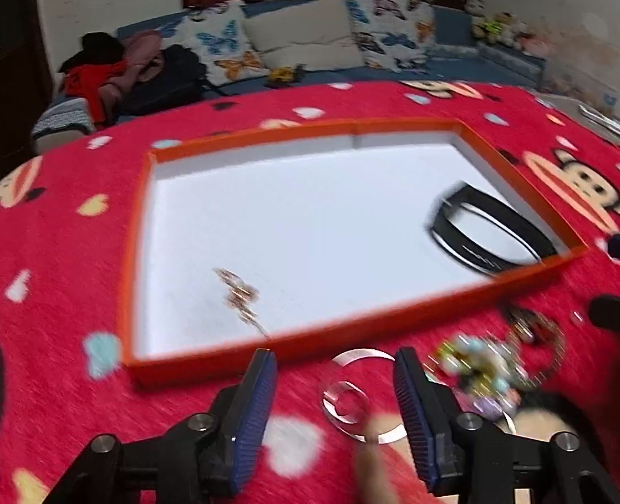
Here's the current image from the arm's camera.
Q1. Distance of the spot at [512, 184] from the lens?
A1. 25.5 cm

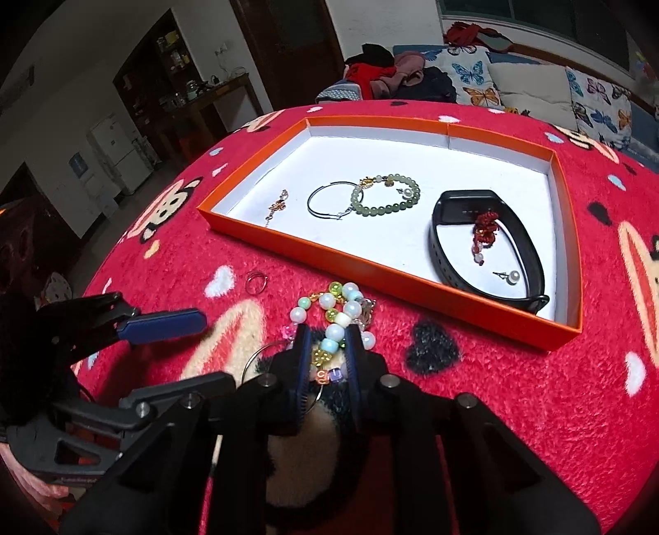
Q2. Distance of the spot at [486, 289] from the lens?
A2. 12.9 cm

